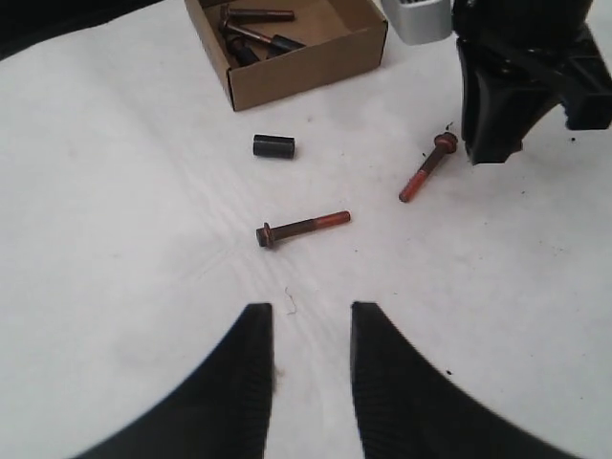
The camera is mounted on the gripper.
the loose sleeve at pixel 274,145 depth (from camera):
0.39 m.
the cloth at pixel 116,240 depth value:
0.36 m.
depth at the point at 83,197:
0.38 m.
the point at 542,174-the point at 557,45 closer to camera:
The point at 557,45.
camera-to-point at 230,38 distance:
0.47 m.
